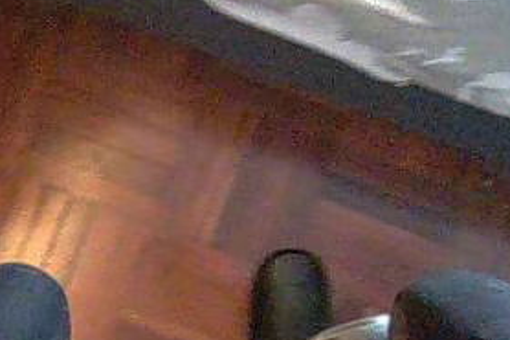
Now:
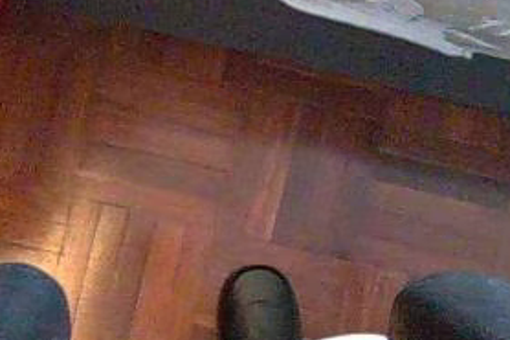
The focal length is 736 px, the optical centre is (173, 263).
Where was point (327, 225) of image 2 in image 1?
[268, 235]
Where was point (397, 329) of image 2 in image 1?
on the gripper
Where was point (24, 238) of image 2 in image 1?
out of view
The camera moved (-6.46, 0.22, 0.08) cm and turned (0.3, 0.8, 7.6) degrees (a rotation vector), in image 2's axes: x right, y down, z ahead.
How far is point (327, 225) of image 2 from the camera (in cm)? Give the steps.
Same point in image 1: (268, 235)
Lens distortion: small
Corrected for the turn = (268, 235) rotated by (-0.3, -0.8, -7.6) degrees = (253, 227)
Parallax in x = 253 - 327 = -74 px
Pixels from centre = 253 - 173 = 80 px
Depth = (focal length * move right - pixels from centre * move ahead) / parallax = (736 * (-6.46) - 80 * 0.08) / (-74) = (-4754.56 - 6.4) / (-74) = -4760.96 / (-74) = 64.3 cm
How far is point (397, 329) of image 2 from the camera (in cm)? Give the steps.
Same point in image 1: it moves with the camera, so can't triangulate
Depth: about 10.3 cm
